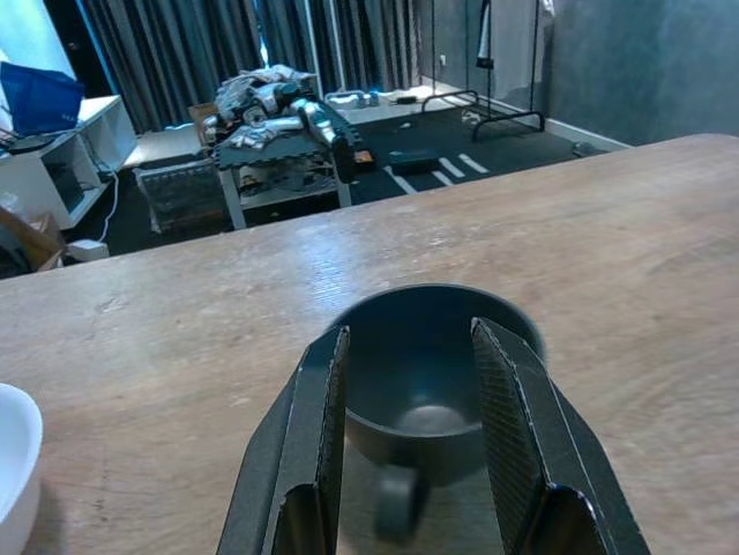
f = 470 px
depth from camera for the point at (546, 385)
(Unit: centimetres) A rough figure will do. Approximately 8 cm.
Need the closer of the point at (37, 286) and the point at (248, 328) to the camera. The point at (248, 328) is closer.
The point at (87, 365) vs the point at (179, 416): how much deeper into the scene is the first, in centimetres? A rough figure will do. The point at (87, 365) is 5 cm farther back.
What's the distance between the point at (191, 444) and the point at (37, 286), in centimetres? A rough figure will do. approx 28 cm
Check whether the distance from the camera to the point at (650, 256) exceeds 26 cm. yes
